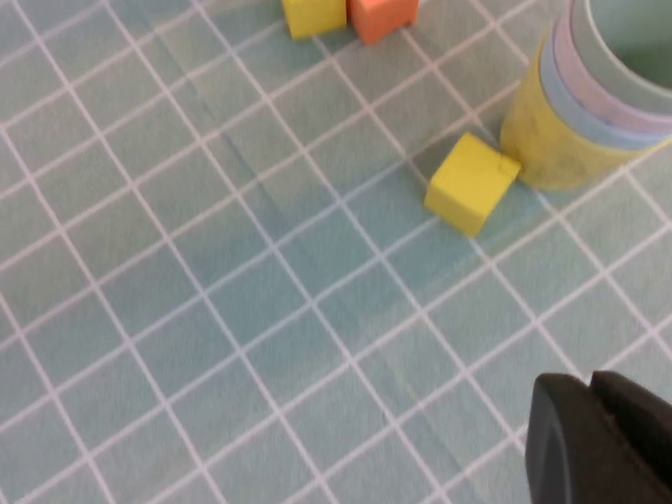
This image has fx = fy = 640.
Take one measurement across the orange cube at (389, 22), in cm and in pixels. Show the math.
Actual span ~ 4.0 cm
Endpoints: (351, 22), (413, 22)
Span in the image = 413 - 351 = 62 px
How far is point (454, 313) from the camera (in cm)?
35.3
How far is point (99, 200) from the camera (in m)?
0.38
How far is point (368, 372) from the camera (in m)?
0.34
